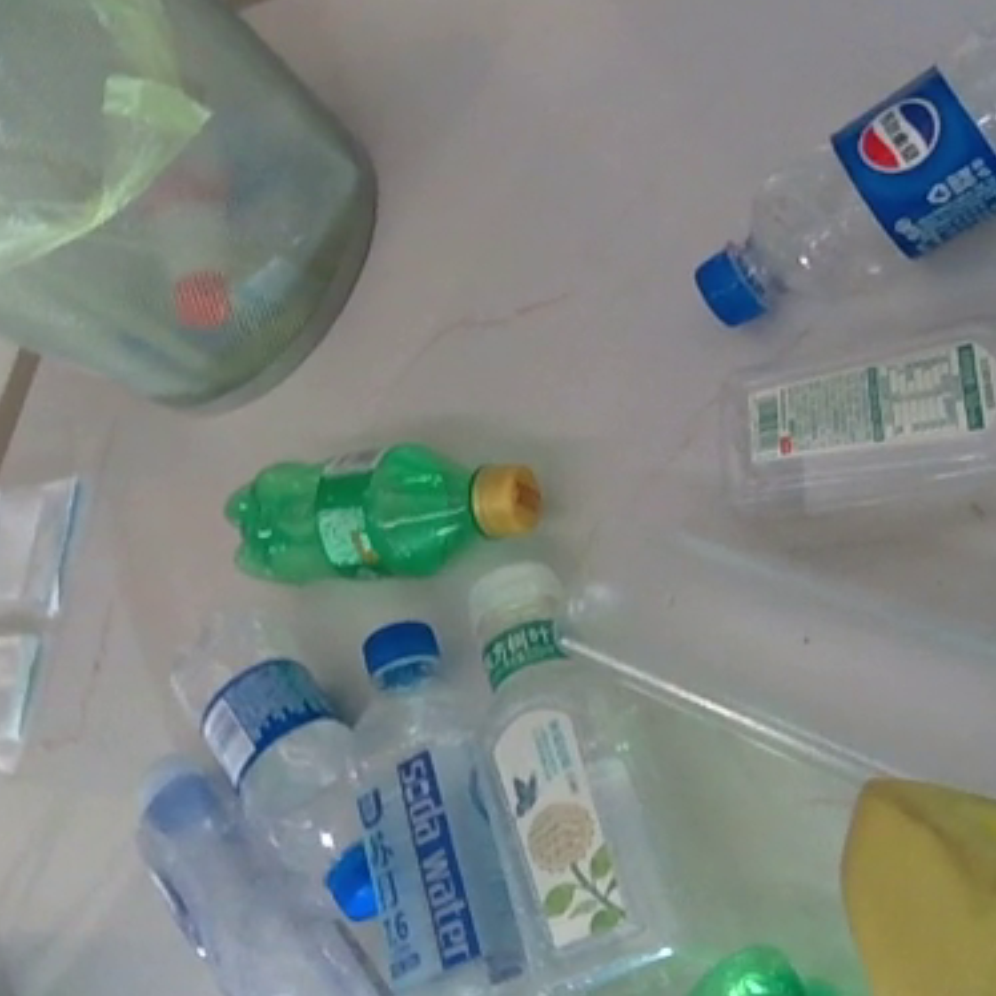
Someone named the side of the green bottle at (x=358, y=515) that the blue-labelled bottle at (x=914, y=163) is on and got it wrong. Which side did they name, right or left?
a: left
b: right
Answer: a
If the blue-labelled bottle at (x=914, y=163) were mistakenly moved to exactly where the green bottle at (x=358, y=515) is, would it shift to the right or left?
a: left
b: right
Answer: a
